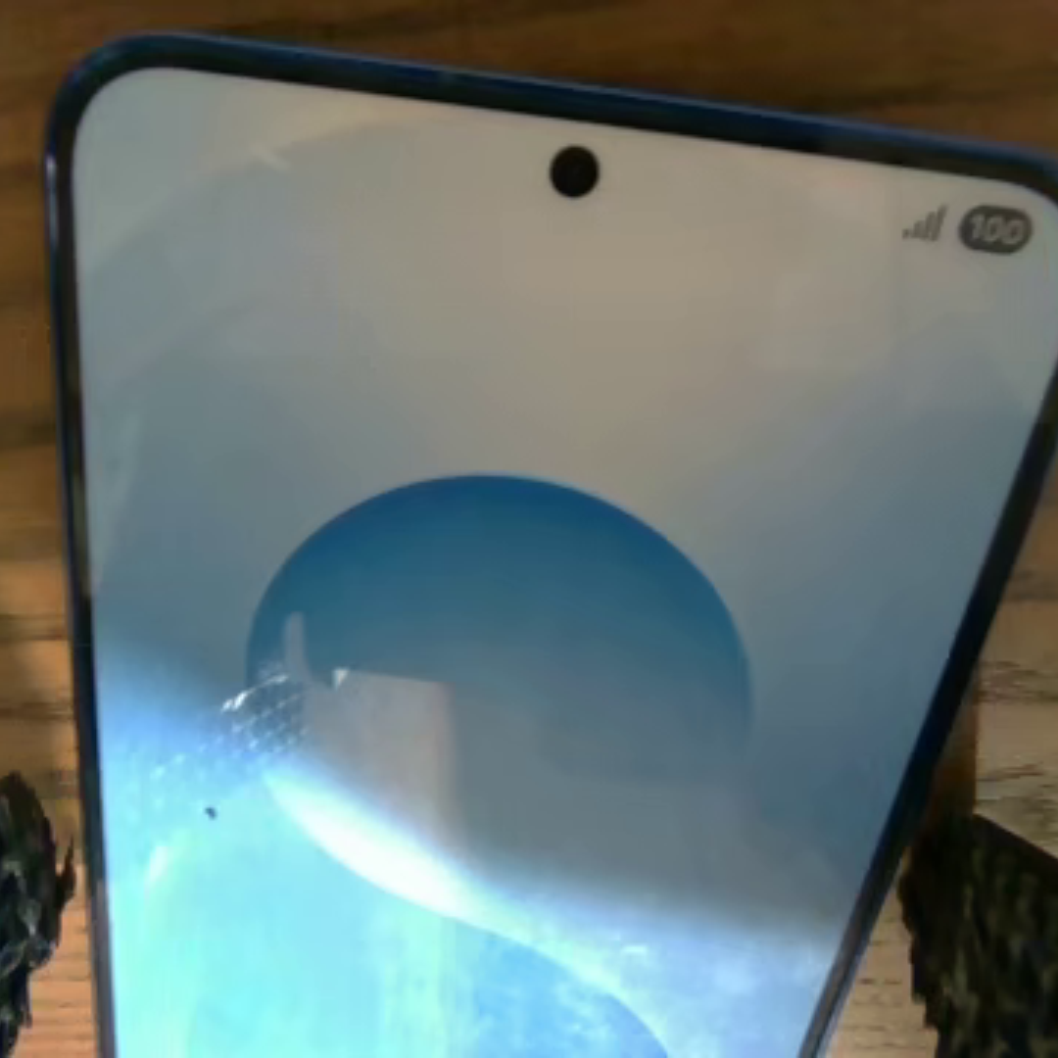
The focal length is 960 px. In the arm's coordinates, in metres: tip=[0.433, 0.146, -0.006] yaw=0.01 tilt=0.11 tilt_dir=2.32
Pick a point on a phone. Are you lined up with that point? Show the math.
Phone: at (512, 530)
Spot straight below the gripper: (477, 867)
Gap right in the image ≈ 0.002 m
Gap up in the image ≈ 0.038 m
Image right, in the arm's axes = (cos(yaw), sin(yaw)) = (cos(0.01), sin(0.01)) = (1.000, 0.010)
Image up, in the arm's axes = (-sin(yaw), cos(yaw)) = (-0.010, 1.000)
Move = gap right × image right + gap up × image up = 0.002 × (1.000, 0.010) + 0.038 × (-0.010, 1.000) = (0.002, 0.038) m
Target = tip + move = (0.433, 0.146) + (0.002, 0.038) = (0.435, 0.184) m
Length of the move = √(0.002² + 0.038²) = 0.038 m
Lined up (within 0.02 m)? 0.038 ≥ 0.02, so no
